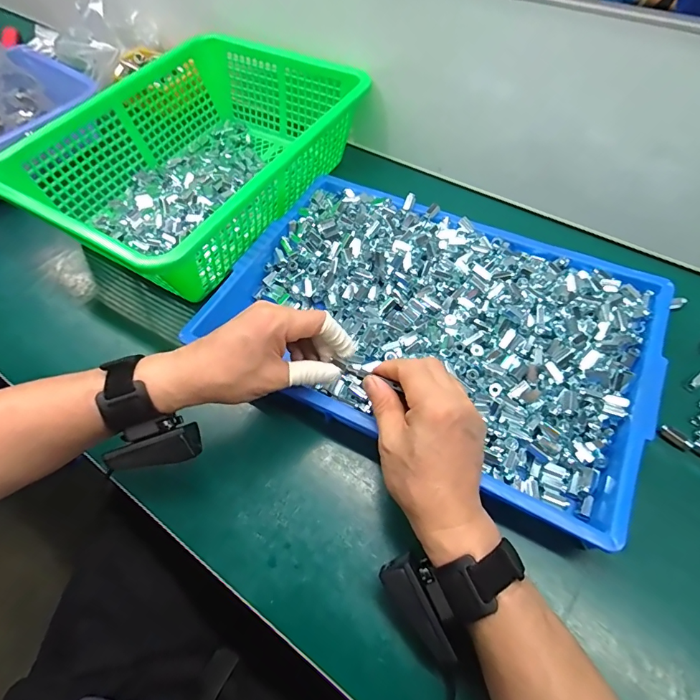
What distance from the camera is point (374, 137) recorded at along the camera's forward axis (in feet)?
2.093

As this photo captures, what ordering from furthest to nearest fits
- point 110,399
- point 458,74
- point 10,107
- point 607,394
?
point 10,107, point 458,74, point 607,394, point 110,399

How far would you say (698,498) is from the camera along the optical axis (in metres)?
0.370

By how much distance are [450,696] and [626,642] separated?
0.139 m

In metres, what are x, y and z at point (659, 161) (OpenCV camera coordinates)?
(0.331, -0.201, 0.458)

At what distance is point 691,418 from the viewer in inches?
15.93

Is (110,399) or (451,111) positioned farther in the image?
(451,111)

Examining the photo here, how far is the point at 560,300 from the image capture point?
0.428 meters

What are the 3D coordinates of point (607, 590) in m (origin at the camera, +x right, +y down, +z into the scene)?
(0.204, 0.190, 0.338)

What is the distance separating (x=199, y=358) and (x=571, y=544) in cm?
34.7

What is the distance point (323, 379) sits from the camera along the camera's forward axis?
36.4 centimetres

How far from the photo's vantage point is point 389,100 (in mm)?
592

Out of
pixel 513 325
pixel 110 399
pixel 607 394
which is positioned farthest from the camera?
pixel 513 325

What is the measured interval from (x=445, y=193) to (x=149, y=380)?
1.616 feet

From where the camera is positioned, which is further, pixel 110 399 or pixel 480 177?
pixel 480 177

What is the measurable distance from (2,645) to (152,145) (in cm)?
116.5

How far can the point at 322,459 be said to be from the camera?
0.407m

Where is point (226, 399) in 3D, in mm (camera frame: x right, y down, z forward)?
(-97, 39, 337)

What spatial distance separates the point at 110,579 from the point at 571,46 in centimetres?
75.1

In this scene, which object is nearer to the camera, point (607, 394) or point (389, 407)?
point (389, 407)

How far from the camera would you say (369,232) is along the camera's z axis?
48.5cm

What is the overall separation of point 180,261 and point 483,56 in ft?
1.374

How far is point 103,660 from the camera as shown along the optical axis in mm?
431
